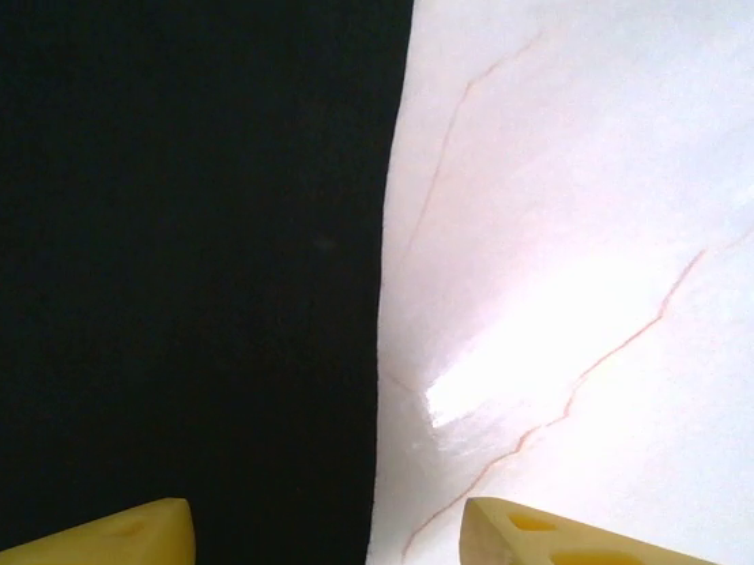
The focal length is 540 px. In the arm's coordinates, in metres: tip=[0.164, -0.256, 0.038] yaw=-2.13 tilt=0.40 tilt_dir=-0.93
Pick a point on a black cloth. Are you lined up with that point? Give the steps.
Black cloth: at (135, 189)
Where the gripper would land: (313, 482)
Offset right in the image: about -0.035 m
Offset up in the image: about 0.061 m
Image right, in the arm's axes = (cos(yaw), sin(yaw)) = (cos(-2.13), sin(-2.13)) = (-0.531, -0.848)
Image up, in the arm's axes = (-sin(yaw), cos(yaw)) = (0.848, -0.531)
Move = offset right * image right + offset up * image up = -0.035 * (-0.531, -0.848) + 0.061 * (0.848, -0.531) = (0.070, -0.003) m
Target = tip + move = (0.164, -0.256) + (0.070, -0.003) = (0.234, -0.259) m
Length of the move = sqrt(0.070^2 + (-0.003)^2) = 0.070 m
Lined up (within 0.02 m)? 0.070 >= 0.02, so no
